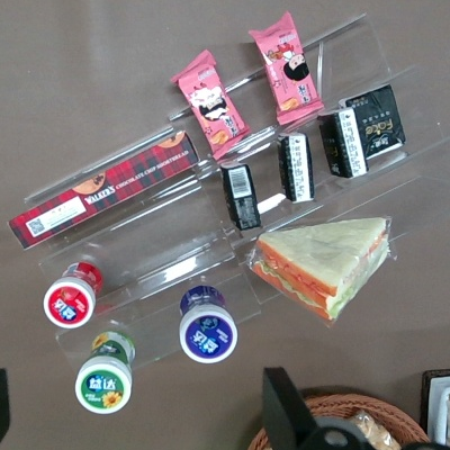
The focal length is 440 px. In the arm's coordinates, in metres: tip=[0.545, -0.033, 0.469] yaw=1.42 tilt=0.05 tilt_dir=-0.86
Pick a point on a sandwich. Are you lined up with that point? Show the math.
Sandwich: at (321, 264)
Spot straight below the gripper: (173, 205)
Error right in the picture: about 0.142 m
Error up in the picture: about -0.030 m
Picture right, in the arm's axes = (cos(yaw), sin(yaw)) = (cos(1.42), sin(1.42)) = (0.150, 0.989)
Picture up, in the arm's axes = (-sin(yaw), cos(yaw)) = (-0.989, 0.150)
Move = error right * picture right + error up * picture up = 0.142 * (0.150, 0.989) + (-0.030) * (-0.989, 0.150) = (0.051, 0.136) m
Goal = tip + move = (0.545, -0.033) + (0.051, 0.136) = (0.596, 0.103) m
Length of the move = sqrt(0.051^2 + 0.136^2) = 0.145 m
Lined up (within 0.02 m)? 0.145 >= 0.02, so no
